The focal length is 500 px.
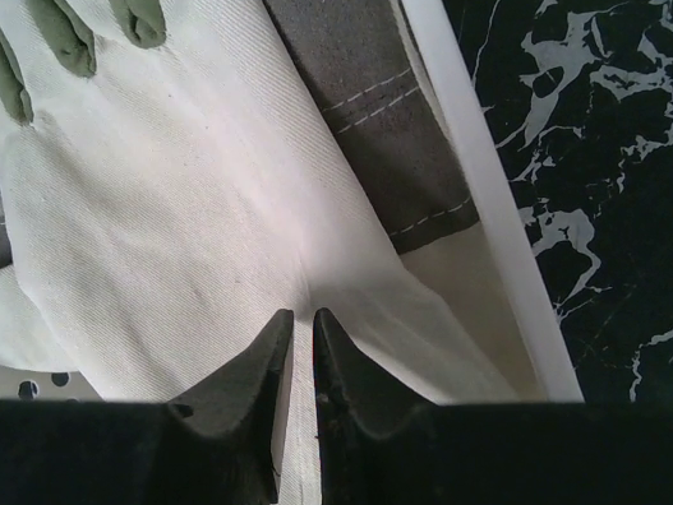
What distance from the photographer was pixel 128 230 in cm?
14.9

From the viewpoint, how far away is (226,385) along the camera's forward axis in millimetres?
86

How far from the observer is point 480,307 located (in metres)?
0.136

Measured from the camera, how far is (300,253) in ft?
0.467

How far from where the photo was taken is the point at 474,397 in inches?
5.49

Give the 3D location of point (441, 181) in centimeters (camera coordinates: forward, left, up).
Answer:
(12.7, -2.6, 1.8)

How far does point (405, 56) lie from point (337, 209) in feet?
0.133

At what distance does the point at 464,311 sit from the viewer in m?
0.139

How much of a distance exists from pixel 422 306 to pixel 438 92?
0.221 feet

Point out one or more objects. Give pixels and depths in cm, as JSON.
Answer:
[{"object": "grey-patched glove", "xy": [351, 69], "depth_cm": 12.1}, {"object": "cream glove", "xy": [185, 223], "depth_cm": 14.8}]

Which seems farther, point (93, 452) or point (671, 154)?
point (671, 154)

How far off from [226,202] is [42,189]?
0.189 feet

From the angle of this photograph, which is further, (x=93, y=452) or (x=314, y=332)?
(x=314, y=332)

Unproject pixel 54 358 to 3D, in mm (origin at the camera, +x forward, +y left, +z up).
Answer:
(177, 103, -39)

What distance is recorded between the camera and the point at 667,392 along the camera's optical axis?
0.510 ft

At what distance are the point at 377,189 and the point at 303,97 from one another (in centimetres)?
3.0

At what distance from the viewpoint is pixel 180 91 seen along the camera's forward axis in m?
0.131

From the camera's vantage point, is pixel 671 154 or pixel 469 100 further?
pixel 671 154
